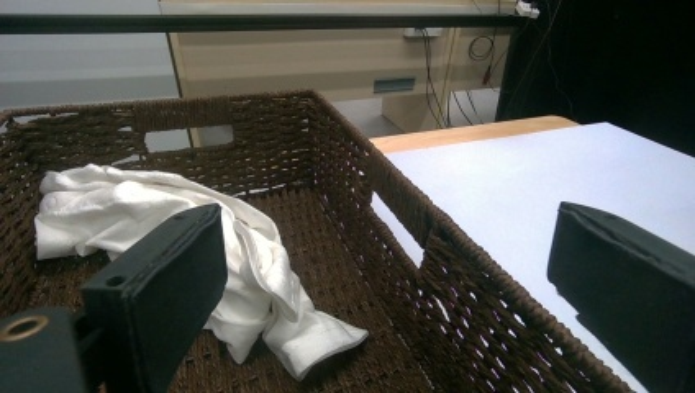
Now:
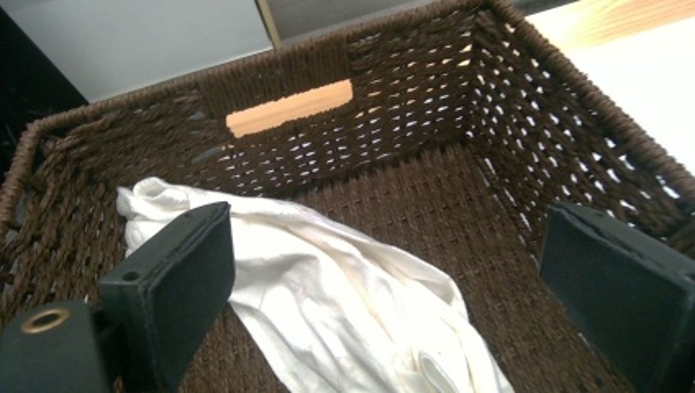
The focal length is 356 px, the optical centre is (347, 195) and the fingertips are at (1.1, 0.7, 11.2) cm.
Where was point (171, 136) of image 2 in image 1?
[102, 140]
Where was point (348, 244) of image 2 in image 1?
[212, 198]
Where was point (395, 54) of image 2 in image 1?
[260, 115]
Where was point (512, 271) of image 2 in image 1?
[327, 249]
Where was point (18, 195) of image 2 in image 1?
out of view
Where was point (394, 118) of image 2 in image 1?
[261, 160]
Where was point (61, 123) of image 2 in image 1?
[29, 112]
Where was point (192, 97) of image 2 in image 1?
[126, 114]
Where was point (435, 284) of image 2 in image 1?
[264, 229]
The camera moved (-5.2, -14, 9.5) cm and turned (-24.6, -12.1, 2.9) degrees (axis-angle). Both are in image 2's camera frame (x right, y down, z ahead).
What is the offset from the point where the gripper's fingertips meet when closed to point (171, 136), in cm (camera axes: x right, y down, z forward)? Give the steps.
Same point in image 1: (102, 140)
Lens distortion: small
With the camera's turn undone = (102, 140) rotated by (24.6, 12.1, -2.9) degrees = (166, -9)
Shift in y = -9 - 136 = -145 px
Pixels from centre = -9 - 195 = -204 px
Depth = (focal length × move down - pixels from centre × move ahead) / shift = (356 × (-14) - (-204) × 9.5) / (-145) = (-4984 - (-1938)) / (-145) = -3046 / (-145) = 21.0 cm
Right of the camera = (x - centre x) × depth / focal length = (171 - 347) × 21.0 / 356 = -10.4 cm
Down from the camera = (y - centre y) × depth / focal length = (136 - 195) × 21.0 / 356 = -3.5 cm
From the fingertips = (right, down, depth) - fingertips = (-10.4, -3.5, 21.0) - (1.1, 0.7, 11.2) = (-11.5, -4.2, 9.8) cm
Between the fingers? no
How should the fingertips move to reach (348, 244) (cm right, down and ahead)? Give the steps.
Same point in image 1: (212, 198)
Lens distortion: small
With the camera's turn undone = (212, 198) rotated by (24.6, 12.1, -2.9) degrees = (282, 45)
Shift in y = 45 - 244 = -199 px
Pixels from centre = 45 - 195 = -150 px
Depth = (focal length × move down - pixels from centre × move ahead) / shift = (356 × (-14) - (-150) × 9.5) / (-199) = (-4984 - (-1425)) / (-199) = -3559 / (-199) = 17.9 cm
Right of the camera = (x - centre x) × depth / focal length = (348 - 347) × 17.9 / 356 = 0.1 cm
Down from the camera = (y - centre y) × depth / focal length = (244 - 195) × 17.9 / 356 = 2.5 cm
From the fingertips = (right, down, depth) - fingertips = (0.1, 2.5, 17.9) - (1.1, 0.7, 11.2) = (-1.0, 1.8, 6.7) cm
Between the fingers? no
